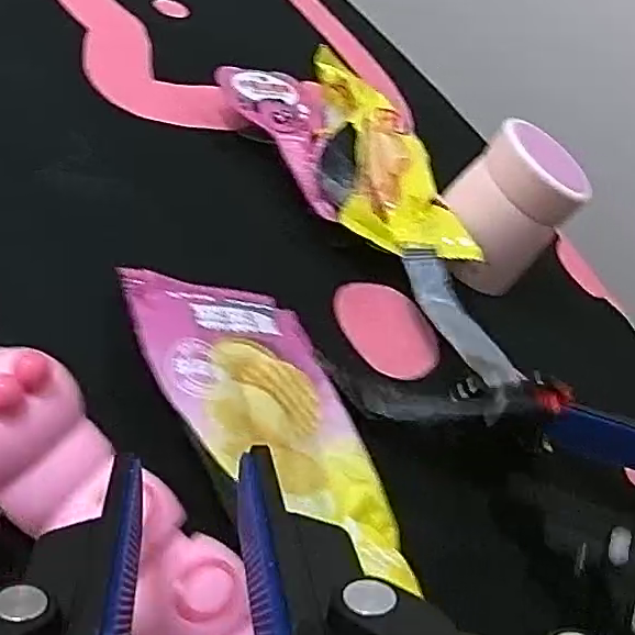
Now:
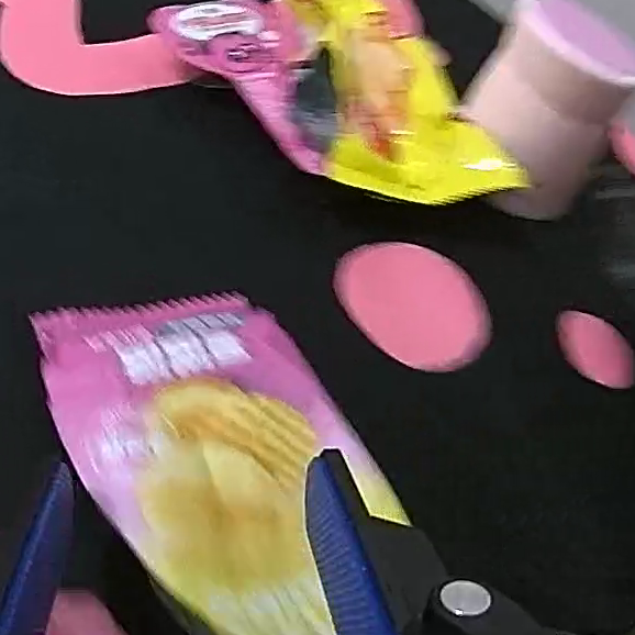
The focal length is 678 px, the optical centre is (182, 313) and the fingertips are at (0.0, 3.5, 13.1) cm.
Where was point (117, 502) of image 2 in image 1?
[188, 403]
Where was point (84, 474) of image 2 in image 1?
[163, 381]
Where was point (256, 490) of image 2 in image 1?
[279, 427]
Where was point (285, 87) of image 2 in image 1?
[311, 151]
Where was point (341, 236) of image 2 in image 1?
[343, 272]
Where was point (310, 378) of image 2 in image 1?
[318, 364]
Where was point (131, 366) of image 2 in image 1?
[200, 314]
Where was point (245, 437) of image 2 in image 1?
[275, 388]
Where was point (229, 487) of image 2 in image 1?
[260, 417]
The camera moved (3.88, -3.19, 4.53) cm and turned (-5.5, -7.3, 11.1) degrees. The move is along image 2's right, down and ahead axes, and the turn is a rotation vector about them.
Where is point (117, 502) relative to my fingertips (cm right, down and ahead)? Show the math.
Match in image 1: (188, 403)
Lens distortion: small
With the camera's turn undone = (188, 403) rotated by (5.5, 7.3, -11.1) degrees = (285, 327)
Parallax in y = 327 − 502 = -175 px
Pixels from centre = 327 − 313 = 14 px
Depth = (focal length × move down − pixels from centre × move ahead) ÷ parallax = (678 × (-3.19) − 14 × 4.53) ÷ (-175) = (-2162.82 − 63.42) ÷ (-175) = -2226.24 ÷ (-175) = 12.7 cm
Right of the camera = (x − centre x) × depth ÷ focal length = (117 − 182) × 12.7 ÷ 678 = -1.2 cm
Down from the camera = (y − centre y) × depth ÷ focal length = (502 − 313) × 12.7 ÷ 678 = 3.5 cm
From the fingertips = (right, down, depth) − fingertips = (-1.2, 3.5, 12.7) − (0.0, 3.5, 13.1) = (-1.2, 0.0, -0.4) cm
Would the fingertips close on that exact spot? yes
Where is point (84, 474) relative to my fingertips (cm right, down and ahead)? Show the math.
Match in image 1: (163, 381)
Lens distortion: small
With the camera's turn undone = (163, 381) rotated by (5.5, 7.3, -11.1) degrees = (256, 310)
Parallax in x = 256 − 84 = 172 px
Pixels from centre = 256 − 182 = 74 px
Depth = (focal length × move right − pixels from centre × move ahead) ÷ parallax = (678 × 3.88 − 74 × 4.53) ÷ 172 = (2630.64 − 335.22) ÷ 172 = 2295.42 ÷ 172 = 13.3 cm
Right of the camera = (x − centre x) × depth ÷ focal length = (84 − 182) × 13.3 ÷ 678 = -1.9 cm
Down from the camera = (y − centre y) × depth ÷ focal length = (474 − 313) × 13.3 ÷ 678 = 3.2 cm
From the fingertips = (right, down, depth) − fingertips = (-1.9, 3.2, 13.3) − (0.0, 3.5, 13.1) = (-1.9, -0.3, 0.2) cm
Would the fingertips close on that exact spot? yes
